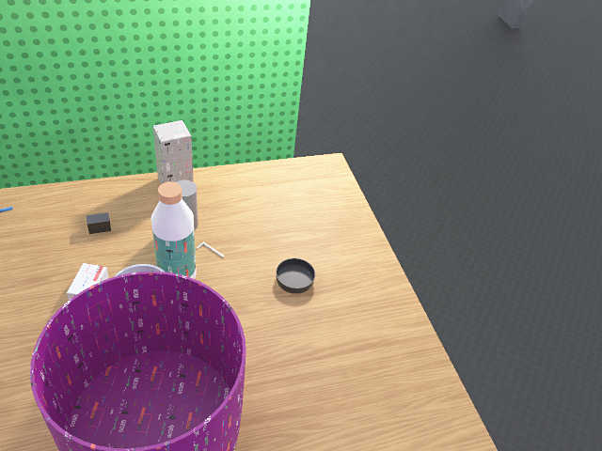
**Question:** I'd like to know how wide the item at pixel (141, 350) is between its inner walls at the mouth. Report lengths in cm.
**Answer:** 20.4 centimetres

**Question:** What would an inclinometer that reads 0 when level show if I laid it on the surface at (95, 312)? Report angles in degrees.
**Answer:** 90 deg

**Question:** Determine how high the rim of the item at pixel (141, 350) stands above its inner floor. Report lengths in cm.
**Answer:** 15.4 centimetres

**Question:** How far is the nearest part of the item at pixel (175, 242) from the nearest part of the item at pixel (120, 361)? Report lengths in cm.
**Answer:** 10.3 centimetres

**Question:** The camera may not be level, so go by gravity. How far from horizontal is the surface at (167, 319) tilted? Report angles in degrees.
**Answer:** 89 deg

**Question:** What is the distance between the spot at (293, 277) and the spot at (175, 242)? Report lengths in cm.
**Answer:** 19.4 centimetres

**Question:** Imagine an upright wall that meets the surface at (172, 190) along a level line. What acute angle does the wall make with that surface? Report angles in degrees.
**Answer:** 90 deg

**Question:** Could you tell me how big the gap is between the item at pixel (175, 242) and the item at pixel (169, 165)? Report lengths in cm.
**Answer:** 14.9 centimetres

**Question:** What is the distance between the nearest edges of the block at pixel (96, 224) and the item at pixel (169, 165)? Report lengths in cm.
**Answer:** 10.6 centimetres

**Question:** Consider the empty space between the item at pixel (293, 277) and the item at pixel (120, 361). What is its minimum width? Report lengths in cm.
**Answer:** 15.9 centimetres

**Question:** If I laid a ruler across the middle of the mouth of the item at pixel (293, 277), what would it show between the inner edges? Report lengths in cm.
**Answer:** 5.7 centimetres

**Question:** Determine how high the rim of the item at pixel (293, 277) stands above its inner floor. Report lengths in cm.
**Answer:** 1.3 centimetres

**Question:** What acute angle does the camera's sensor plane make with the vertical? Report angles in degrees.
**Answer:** 45 deg

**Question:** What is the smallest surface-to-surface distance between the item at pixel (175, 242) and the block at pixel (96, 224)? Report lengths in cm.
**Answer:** 11.1 centimetres

